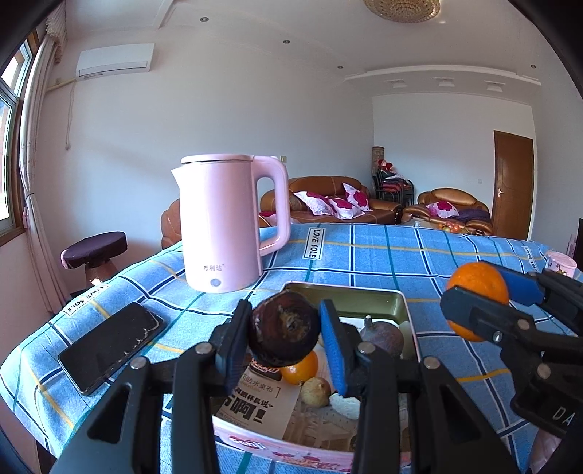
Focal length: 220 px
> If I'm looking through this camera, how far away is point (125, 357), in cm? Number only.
18.1
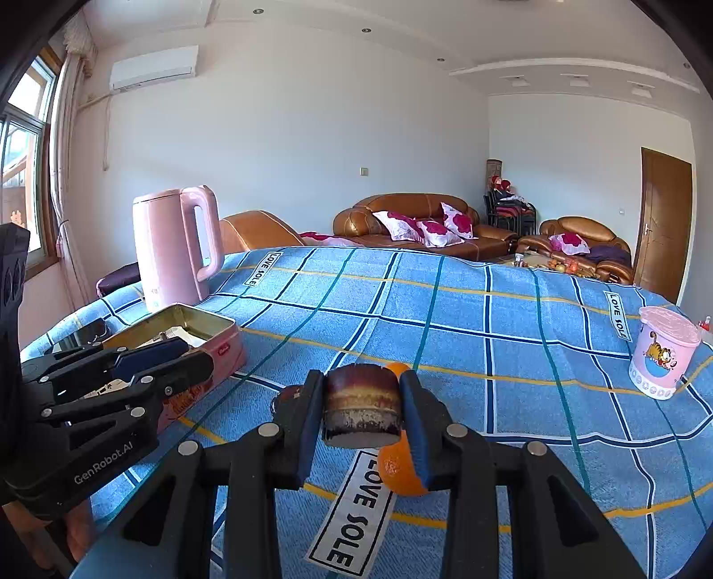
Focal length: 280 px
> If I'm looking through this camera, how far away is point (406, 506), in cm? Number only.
13.7
